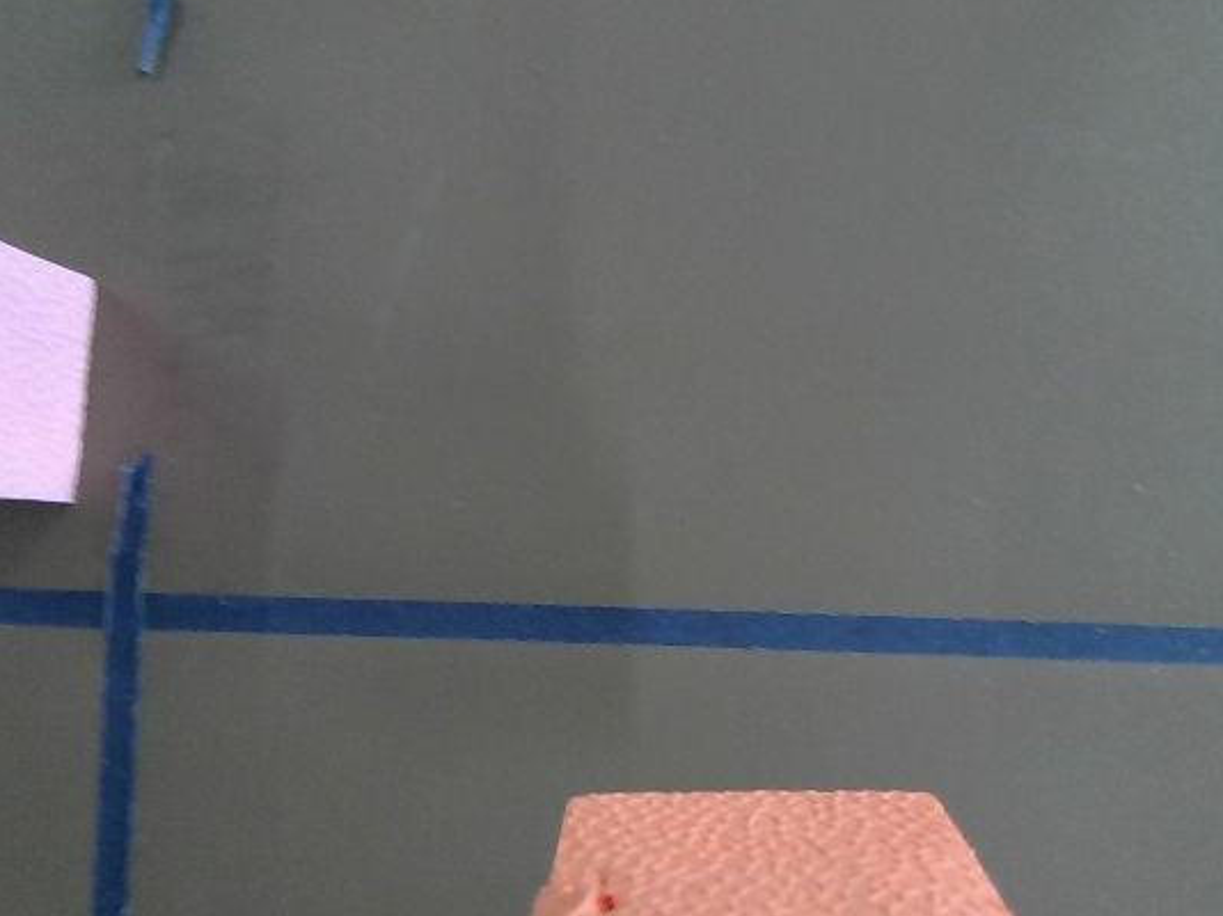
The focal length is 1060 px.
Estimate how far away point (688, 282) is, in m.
0.278
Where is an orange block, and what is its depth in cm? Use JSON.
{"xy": [784, 894], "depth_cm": 11.0}
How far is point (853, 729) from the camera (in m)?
0.270
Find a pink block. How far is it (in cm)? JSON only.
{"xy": [17, 369], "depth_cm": 25.6}
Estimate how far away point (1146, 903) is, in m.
0.269
